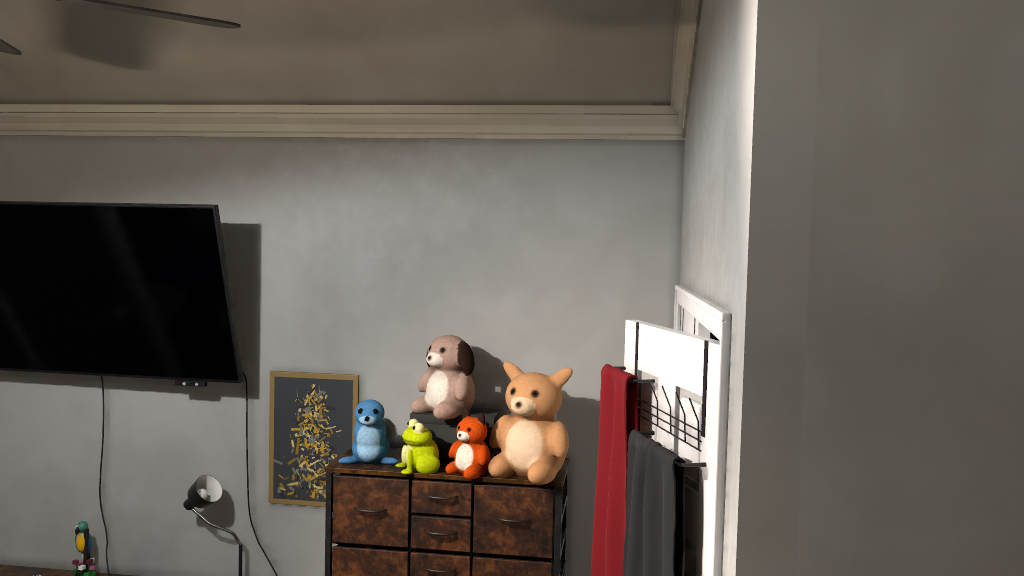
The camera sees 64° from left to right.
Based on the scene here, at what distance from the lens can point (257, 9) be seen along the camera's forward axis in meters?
2.626

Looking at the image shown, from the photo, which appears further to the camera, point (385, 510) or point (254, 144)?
point (254, 144)

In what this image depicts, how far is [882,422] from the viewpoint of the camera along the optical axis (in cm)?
135.7

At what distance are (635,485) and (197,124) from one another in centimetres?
218.9

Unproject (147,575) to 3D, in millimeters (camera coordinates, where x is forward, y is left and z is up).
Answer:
(3220, 1441, -1136)

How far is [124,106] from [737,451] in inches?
105.11

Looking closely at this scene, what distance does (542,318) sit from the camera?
2968 mm

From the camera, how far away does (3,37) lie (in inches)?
111.93

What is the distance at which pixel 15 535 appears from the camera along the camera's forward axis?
10.789 ft

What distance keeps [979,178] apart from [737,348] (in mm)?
476

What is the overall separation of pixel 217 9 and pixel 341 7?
418 millimetres

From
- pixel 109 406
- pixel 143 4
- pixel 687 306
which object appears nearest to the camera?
pixel 687 306

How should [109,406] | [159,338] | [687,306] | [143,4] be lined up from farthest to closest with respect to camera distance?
[109,406] → [159,338] → [143,4] → [687,306]

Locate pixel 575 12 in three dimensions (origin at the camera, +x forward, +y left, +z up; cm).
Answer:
(251.7, -19.6, 85.1)

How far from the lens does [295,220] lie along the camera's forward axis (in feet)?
10.090

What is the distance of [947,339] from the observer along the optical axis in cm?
133.8

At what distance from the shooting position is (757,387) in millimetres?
1381

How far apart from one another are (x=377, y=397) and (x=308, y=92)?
114.7 cm

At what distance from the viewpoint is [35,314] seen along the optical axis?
118.88 inches

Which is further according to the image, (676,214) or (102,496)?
(102,496)

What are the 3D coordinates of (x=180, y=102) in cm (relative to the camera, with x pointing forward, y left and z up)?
(305.2, 124.2, 69.5)

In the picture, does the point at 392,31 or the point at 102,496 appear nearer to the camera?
the point at 392,31

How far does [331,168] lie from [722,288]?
71.16 inches
